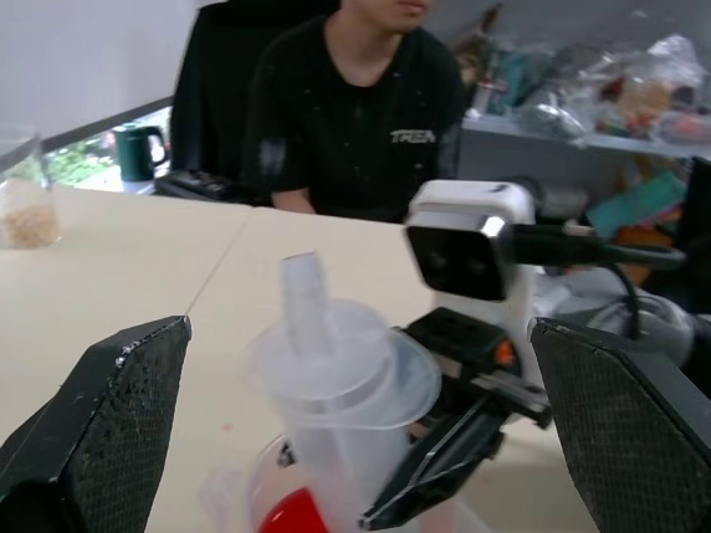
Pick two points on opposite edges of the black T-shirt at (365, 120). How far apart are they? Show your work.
Physical size: about 41.6 cm
Endpoints: (251, 106), (459, 133)
Size in the image = sqrt((459 - 251)^2 + (133 - 106)^2) = 210 px
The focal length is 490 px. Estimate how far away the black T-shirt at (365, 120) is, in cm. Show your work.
Depth = focal length * physical size / size in the image = 490 * 41.6 / 210 = 97.1 cm
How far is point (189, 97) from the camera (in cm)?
112.0
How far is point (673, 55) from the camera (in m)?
1.22
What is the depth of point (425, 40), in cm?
90.4
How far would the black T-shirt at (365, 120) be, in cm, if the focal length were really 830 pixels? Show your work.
Depth = focal length * physical size / size in the image = 830 * 41.6 / 210 = 164.4 cm
